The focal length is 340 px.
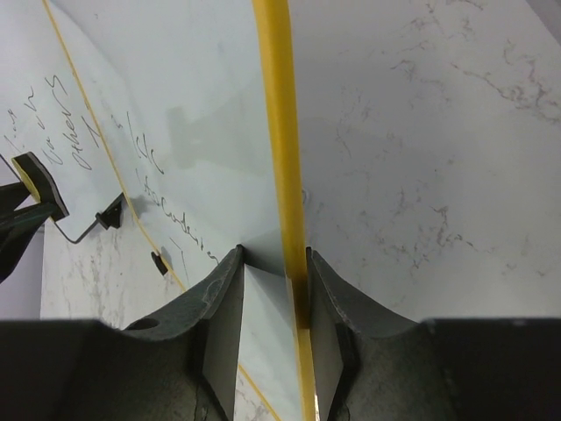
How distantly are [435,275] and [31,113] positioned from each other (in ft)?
1.971

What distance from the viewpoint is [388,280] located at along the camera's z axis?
22.7 cm

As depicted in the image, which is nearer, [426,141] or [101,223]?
[426,141]

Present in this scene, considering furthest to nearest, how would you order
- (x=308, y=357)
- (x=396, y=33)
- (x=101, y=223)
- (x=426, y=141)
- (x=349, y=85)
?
(x=101, y=223)
(x=349, y=85)
(x=396, y=33)
(x=426, y=141)
(x=308, y=357)

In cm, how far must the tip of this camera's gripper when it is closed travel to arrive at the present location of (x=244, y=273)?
1.4

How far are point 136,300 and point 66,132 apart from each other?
0.880 ft

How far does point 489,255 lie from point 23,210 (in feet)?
1.180

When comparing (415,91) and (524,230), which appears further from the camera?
(415,91)

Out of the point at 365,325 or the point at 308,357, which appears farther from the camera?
the point at 308,357

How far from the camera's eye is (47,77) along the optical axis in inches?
18.26

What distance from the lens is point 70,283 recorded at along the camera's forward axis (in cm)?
73.4

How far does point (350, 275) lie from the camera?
9.75 inches

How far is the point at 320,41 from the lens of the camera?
0.300 meters

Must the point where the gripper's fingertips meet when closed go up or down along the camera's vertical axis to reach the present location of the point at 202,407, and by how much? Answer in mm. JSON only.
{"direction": "down", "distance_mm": 20}

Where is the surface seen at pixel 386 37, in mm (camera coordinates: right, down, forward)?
(80, -130, 253)

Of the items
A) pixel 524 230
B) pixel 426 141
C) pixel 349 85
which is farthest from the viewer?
pixel 349 85

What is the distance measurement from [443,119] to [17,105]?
2.004ft

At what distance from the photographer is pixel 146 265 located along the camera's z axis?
48.3 cm

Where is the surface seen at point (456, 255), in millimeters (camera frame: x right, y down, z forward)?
(104, 26, 199)

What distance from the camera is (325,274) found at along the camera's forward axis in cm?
11.1

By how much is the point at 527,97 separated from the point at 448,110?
4.1 centimetres

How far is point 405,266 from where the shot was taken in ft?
0.722

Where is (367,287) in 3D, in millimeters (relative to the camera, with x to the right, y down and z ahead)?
(61, 53, 237)

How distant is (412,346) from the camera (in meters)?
0.040

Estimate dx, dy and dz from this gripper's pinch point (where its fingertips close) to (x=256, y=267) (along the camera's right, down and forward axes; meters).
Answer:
(-0.008, 0.004, 0.001)

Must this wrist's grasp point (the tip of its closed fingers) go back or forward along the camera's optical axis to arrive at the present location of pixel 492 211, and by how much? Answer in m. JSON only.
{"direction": "forward", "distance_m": 0.040}

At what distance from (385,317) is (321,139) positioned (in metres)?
0.224
